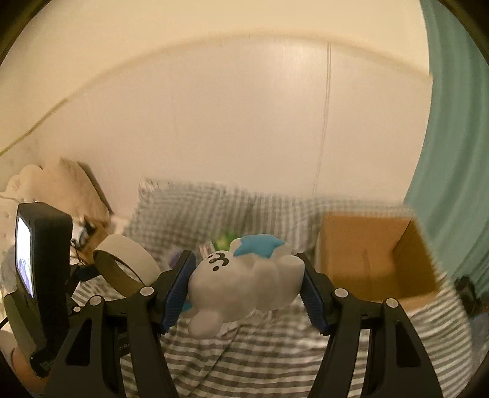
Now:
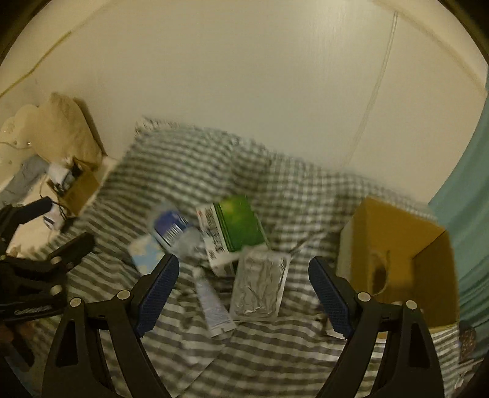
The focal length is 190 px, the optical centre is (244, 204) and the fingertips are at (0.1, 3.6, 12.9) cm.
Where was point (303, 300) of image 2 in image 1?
[293, 305]
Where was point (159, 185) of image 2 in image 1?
[168, 235]
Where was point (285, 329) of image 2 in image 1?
[278, 325]
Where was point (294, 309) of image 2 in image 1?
[286, 312]
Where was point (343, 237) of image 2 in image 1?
[316, 250]
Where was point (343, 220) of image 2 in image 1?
[318, 237]
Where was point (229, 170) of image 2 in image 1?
[221, 215]
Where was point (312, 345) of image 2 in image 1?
[302, 334]
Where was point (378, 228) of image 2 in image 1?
[345, 235]
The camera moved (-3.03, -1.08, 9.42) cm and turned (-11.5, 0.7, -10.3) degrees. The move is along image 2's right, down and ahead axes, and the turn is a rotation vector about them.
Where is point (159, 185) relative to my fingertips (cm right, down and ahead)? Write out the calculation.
Match in image 1: (168, 235)
Lens distortion: small
With the camera's turn undone = (168, 235) rotated by (11.5, -0.7, 10.3) degrees = (165, 183)
Disparity in x = 165 - 159 = 6 px, too small to triangulate
Depth by eye ≈ 33.3 cm
Right of the camera ≈ -15.9 cm
Down from the camera ≈ -3.6 cm
From the fingertips = (right, down, depth) - fingertips = (-15.9, -3.6, 33.3) - (0.1, 3.6, 12.9) = (-16.0, -7.2, 20.4) cm
If I closed now, would that point be between the fingertips? no
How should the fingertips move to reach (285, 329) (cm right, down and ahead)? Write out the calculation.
Match in image 1: (278, 325)
Lens distortion: noticeable, but triangulation still works here
With the camera's turn undone = (278, 325) rotated by (11.5, -0.7, 10.3) degrees = (256, 280)
Disparity in y = 280 - 329 = -49 px
Pixels from centre = 280 - 204 = 76 px
Depth = (focal length · move down - pixels from centre · move ahead) / disparity = (190 · (-1.08) - 76 · 9.42) / (-49) = (-205.2 - 715.92) / (-49) = -921.12 / (-49) = 18.8 cm
Right of the camera ≈ 5.0 cm
Down from the camera ≈ 15.1 cm
From the fingertips = (right, down, depth) - fingertips = (5.0, 15.1, 18.8) - (0.1, 3.6, 12.9) = (4.9, 11.5, 5.9) cm
If I closed now, would that point be between the fingertips? no
